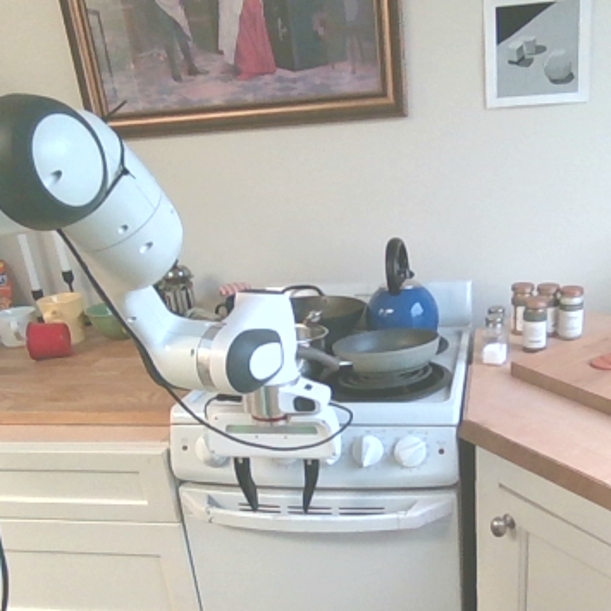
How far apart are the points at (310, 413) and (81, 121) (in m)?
0.530
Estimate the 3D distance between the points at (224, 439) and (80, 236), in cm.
43.2
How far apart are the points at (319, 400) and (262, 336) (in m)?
0.138
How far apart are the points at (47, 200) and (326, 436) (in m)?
0.560
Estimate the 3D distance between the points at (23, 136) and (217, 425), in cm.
57.8
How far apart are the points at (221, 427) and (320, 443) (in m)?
0.154
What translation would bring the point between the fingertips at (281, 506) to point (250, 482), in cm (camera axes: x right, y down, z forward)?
-4.6, -4.1, -2.0
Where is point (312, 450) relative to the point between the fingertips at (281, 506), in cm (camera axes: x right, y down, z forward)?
5.5, -9.5, -6.1
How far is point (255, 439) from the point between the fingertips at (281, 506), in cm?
12.7
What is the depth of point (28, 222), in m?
0.522
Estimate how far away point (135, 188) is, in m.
0.653
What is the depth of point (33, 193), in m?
0.501
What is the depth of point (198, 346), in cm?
87.0
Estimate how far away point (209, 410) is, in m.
1.026
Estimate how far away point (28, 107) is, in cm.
49.5
